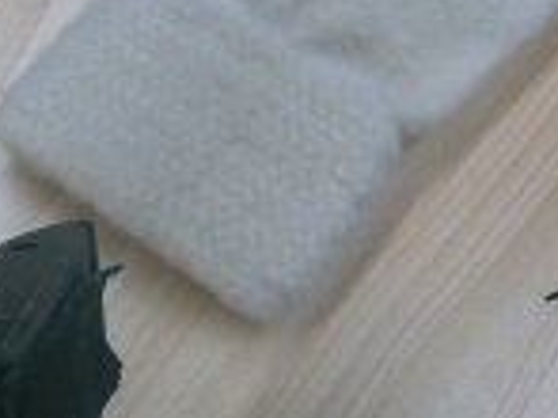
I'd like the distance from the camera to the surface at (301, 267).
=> approximately 6.3 inches
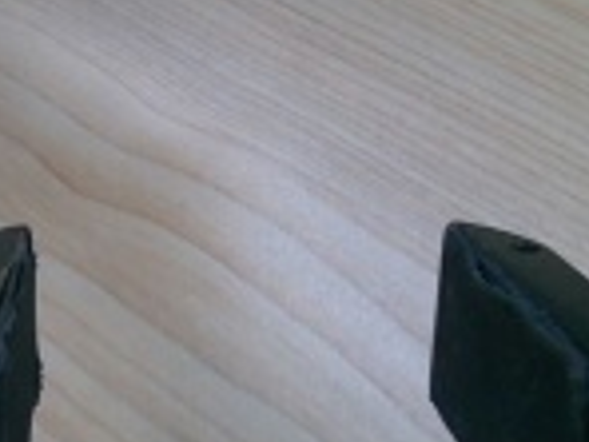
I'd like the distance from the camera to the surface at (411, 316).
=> approximately 6.8 inches
